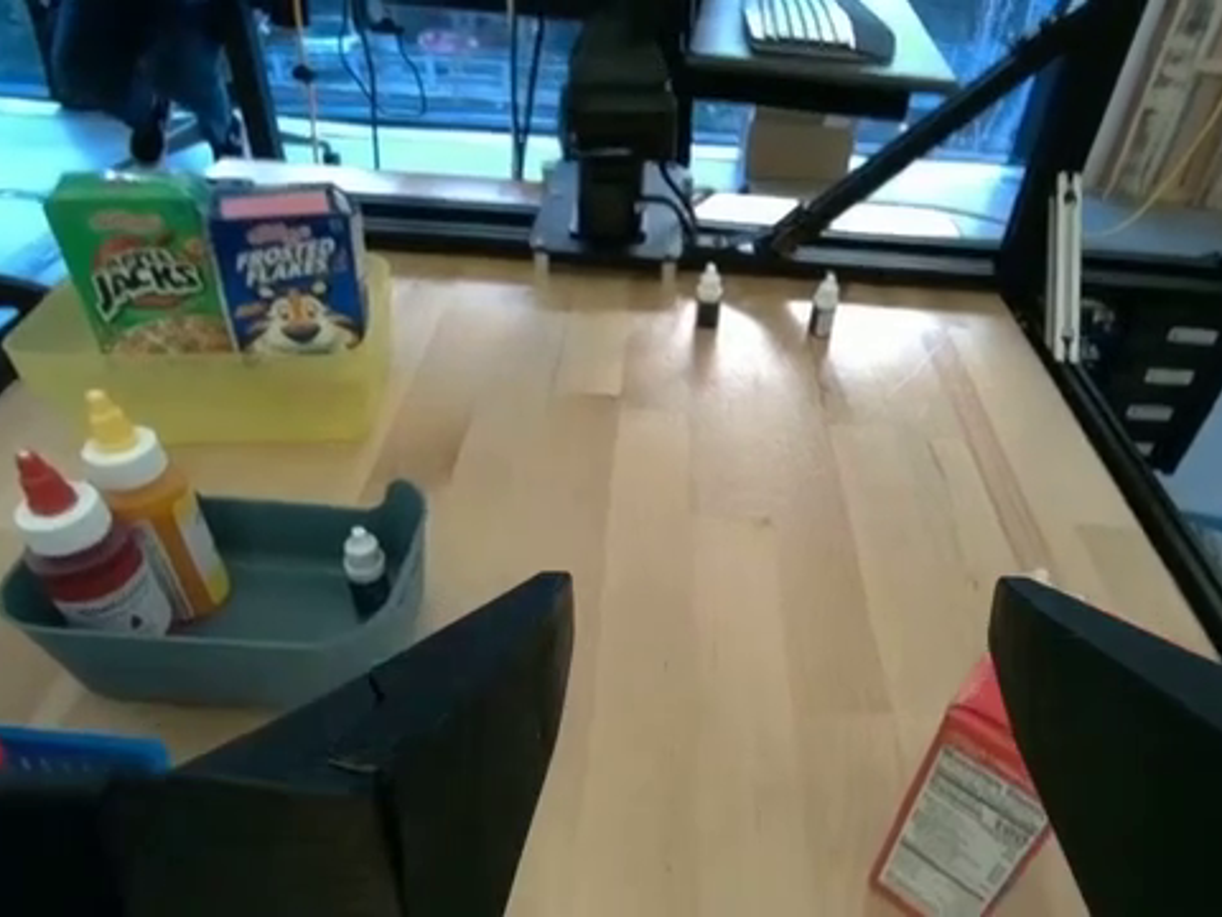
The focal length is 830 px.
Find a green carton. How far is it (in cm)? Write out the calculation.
Location: (126, 215)
Edge pixels: (72, 275), (210, 252)
Size in pixels = √((210 − 72)² + (275 − 252)²) = 140 px
Physical size ≈ 7.8 cm
Distance = focal length × physical size ÷ size in pixels = 830 × 7.8 ÷ 140 = 46.2 cm
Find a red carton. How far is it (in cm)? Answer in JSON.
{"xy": [968, 829], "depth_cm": 27.1}
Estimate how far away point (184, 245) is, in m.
0.477
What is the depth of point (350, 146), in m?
2.531
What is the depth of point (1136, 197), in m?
3.379
